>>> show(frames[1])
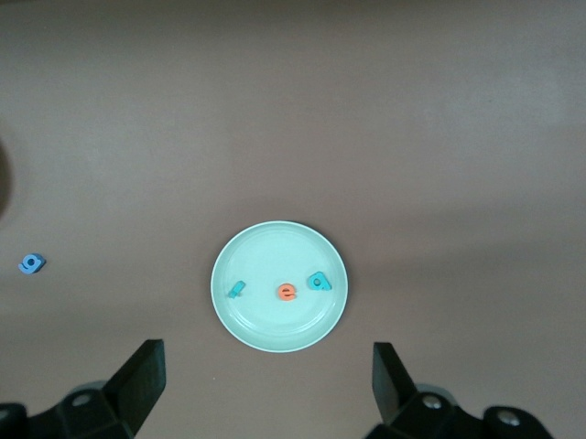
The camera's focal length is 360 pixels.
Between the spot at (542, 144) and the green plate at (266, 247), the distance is 0.427 metres.
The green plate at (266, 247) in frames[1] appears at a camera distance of 0.524 metres.
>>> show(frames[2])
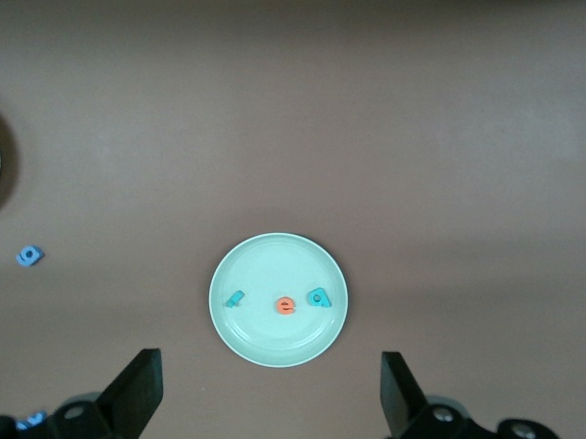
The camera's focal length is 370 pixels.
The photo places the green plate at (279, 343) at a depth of 0.556 metres.
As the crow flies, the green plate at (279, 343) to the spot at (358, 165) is 0.287 metres.
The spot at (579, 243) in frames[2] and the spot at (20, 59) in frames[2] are 0.850 metres apart.
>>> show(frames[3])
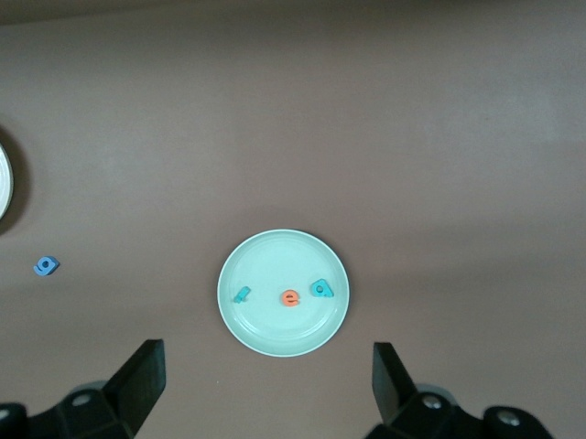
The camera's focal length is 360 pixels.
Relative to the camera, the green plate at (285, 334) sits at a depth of 0.558 metres.
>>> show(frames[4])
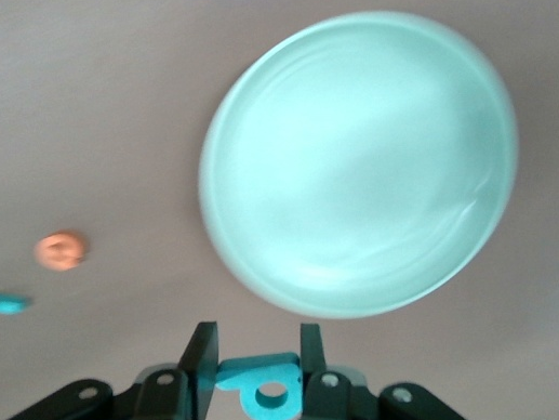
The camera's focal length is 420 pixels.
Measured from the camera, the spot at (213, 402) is 0.361 metres away.
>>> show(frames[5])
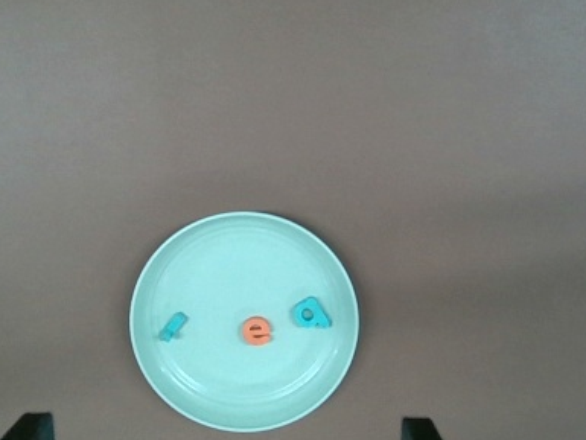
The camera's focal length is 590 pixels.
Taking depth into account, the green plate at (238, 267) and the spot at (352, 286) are 0.101 metres apart.
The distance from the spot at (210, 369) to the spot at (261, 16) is 0.314 metres.
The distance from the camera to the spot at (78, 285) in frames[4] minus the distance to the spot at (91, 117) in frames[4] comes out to 0.045 metres.
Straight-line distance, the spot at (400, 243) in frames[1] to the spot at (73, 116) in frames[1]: 0.510 metres.
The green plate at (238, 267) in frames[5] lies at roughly 0.522 metres from the camera.
